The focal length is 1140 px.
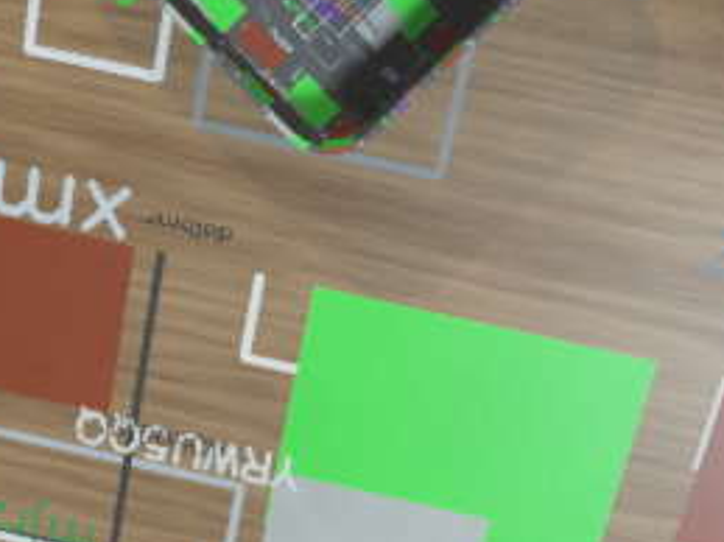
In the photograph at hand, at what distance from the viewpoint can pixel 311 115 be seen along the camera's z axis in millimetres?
436

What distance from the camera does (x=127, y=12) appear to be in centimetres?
43.3

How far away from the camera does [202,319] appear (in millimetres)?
465

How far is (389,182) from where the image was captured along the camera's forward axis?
444mm

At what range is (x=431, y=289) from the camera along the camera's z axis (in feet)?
1.493

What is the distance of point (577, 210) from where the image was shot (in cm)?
44.3

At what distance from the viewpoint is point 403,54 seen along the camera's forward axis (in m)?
0.428

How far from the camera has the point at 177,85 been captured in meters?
0.439
